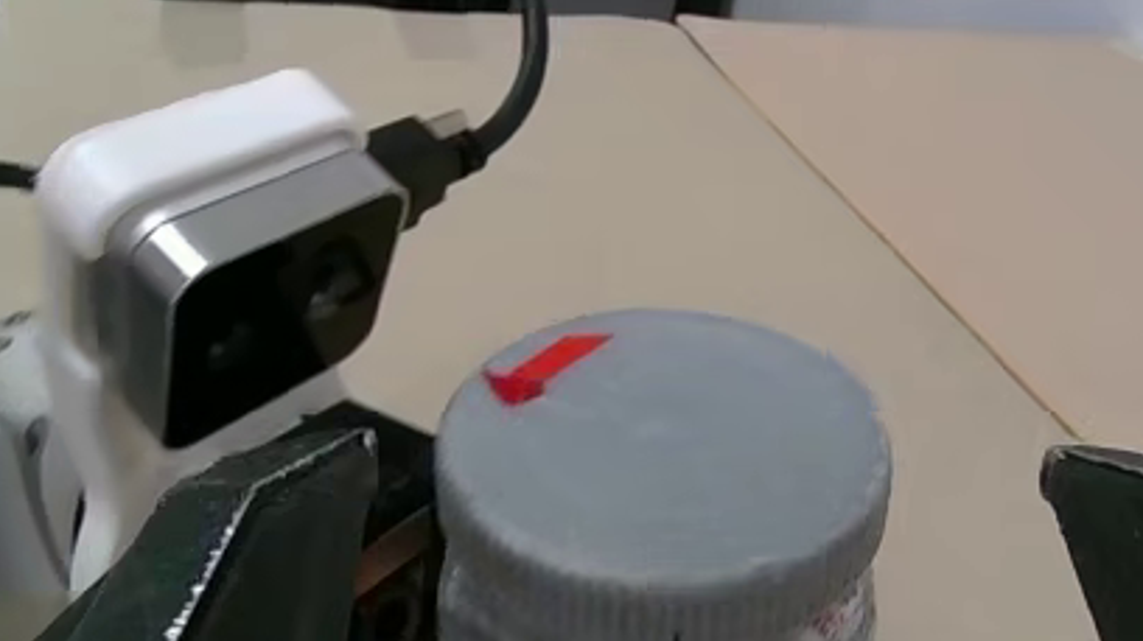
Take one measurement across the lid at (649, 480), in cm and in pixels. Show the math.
Physical size: about 4.6 cm
Endpoints: (438, 480), (889, 480)
Size in pixels = 889 - 438 = 451 px
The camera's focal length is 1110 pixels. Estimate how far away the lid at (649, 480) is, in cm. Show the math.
Depth = focal length * physical size / size in pixels = 1110 * 4.6 / 451 = 11.3 cm
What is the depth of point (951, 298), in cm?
48.2
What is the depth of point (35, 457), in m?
0.210
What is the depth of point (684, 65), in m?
0.678
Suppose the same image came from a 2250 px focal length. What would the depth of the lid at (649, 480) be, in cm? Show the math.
Depth = focal length * physical size / size in pixels = 2250 * 4.6 / 451 = 22.9 cm
